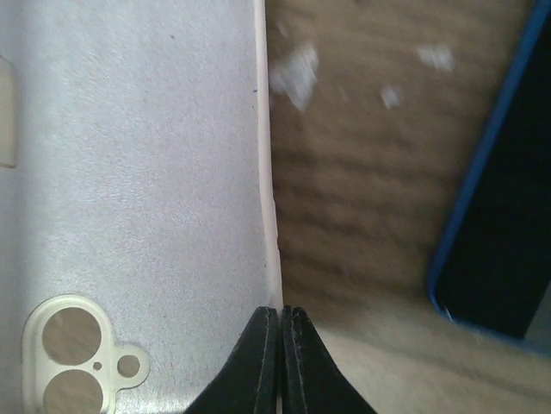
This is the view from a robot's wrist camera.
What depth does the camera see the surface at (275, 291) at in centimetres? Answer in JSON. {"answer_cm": 10.7}
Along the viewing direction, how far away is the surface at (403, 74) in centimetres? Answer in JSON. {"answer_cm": 10.2}
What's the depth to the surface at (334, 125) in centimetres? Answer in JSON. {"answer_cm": 10.7}
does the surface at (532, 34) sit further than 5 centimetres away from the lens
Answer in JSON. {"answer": true}
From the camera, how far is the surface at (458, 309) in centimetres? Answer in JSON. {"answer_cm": 10.2}
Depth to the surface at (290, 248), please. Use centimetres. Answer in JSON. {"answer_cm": 11.4}
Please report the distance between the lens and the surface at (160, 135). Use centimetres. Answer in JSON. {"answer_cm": 11.1}
